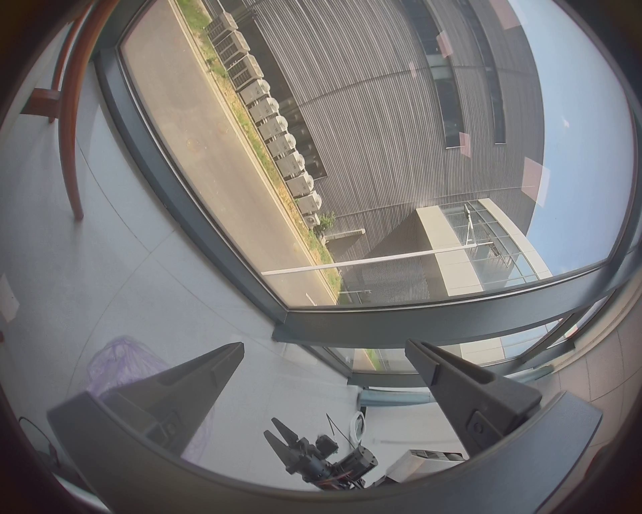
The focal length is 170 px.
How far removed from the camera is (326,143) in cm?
48.3

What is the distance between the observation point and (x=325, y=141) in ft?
1.578

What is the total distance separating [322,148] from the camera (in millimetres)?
494
